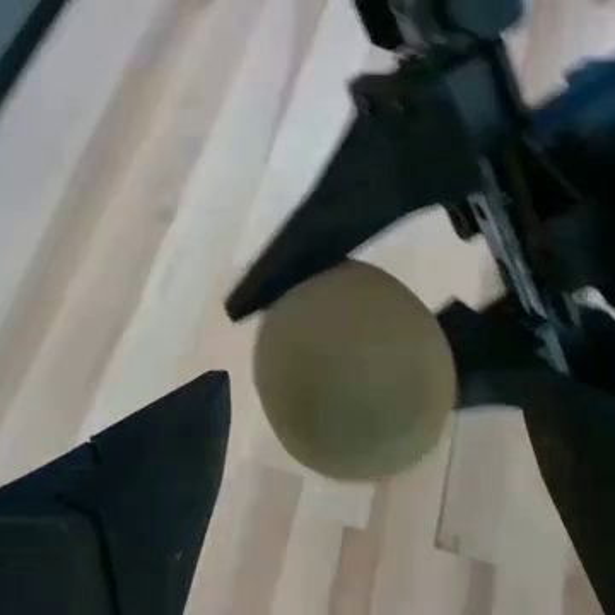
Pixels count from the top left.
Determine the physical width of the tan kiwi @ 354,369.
4.6 cm

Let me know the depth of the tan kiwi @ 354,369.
12.7 cm

